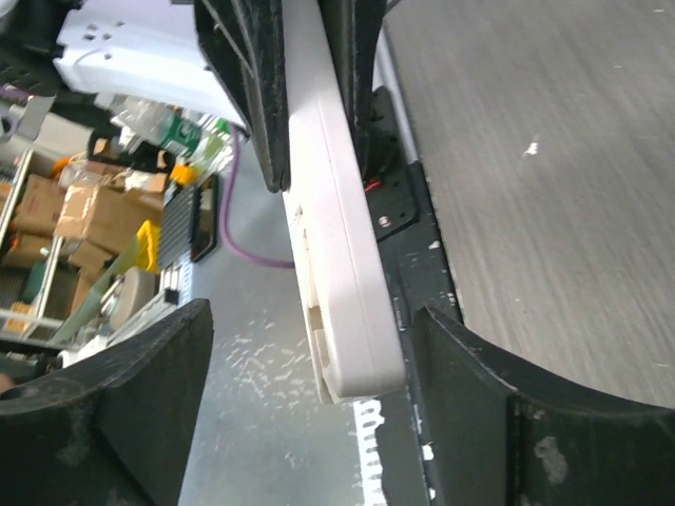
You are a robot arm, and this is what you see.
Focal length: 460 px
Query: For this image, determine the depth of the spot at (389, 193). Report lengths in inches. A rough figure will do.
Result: I'd estimate 19 in.
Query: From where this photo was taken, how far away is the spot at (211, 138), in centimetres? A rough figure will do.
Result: I'd say 80 cm.
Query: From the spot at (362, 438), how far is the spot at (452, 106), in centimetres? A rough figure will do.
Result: roughly 34 cm
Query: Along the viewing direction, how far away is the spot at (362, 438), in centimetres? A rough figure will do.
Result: About 42 cm from the camera.
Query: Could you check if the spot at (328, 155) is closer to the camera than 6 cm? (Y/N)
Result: N
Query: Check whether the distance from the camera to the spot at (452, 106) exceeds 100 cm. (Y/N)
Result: N
